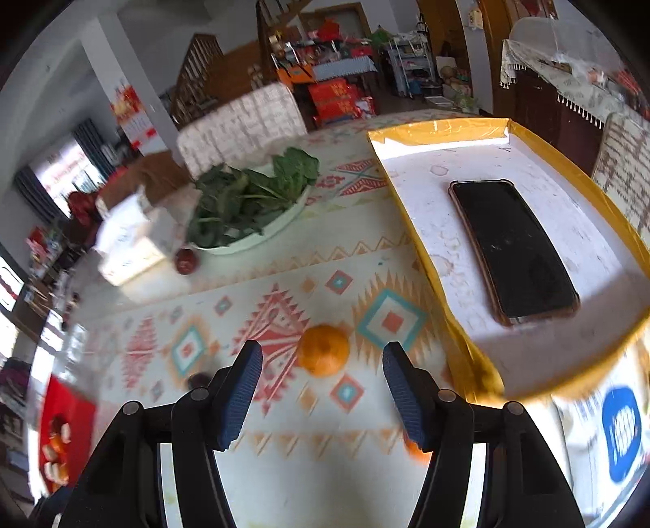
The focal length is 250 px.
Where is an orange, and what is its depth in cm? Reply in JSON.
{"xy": [323, 347], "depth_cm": 14.1}
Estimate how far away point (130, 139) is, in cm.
171.7
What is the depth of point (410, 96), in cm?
260.2
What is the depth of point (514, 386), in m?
0.11
